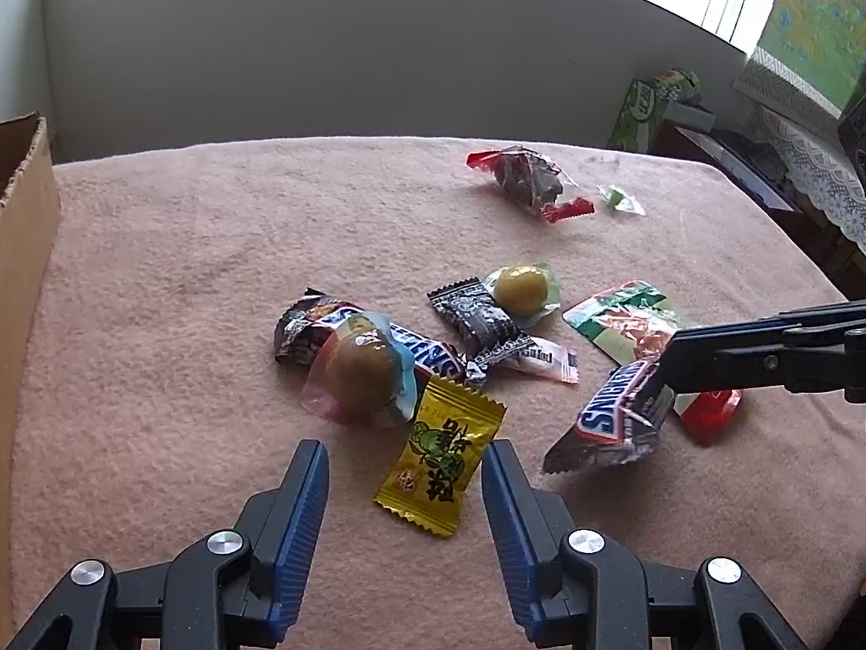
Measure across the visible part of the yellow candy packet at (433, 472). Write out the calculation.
Physical size ~ 4.8 cm
Edge pixels: (411, 521), (471, 390)
Size in pixels = sqrt((471 - 411)**2 + (521 - 390)**2) = 144 px
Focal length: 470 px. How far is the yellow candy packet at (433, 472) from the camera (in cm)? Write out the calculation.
Depth = focal length * physical size / size in pixels = 470 * 4.8 / 144 = 15.7 cm
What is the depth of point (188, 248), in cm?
21.8
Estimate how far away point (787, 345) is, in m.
0.111
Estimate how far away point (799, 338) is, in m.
0.107
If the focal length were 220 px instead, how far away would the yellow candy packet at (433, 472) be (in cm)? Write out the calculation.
Depth = focal length * physical size / size in pixels = 220 * 4.8 / 144 = 7.3 cm
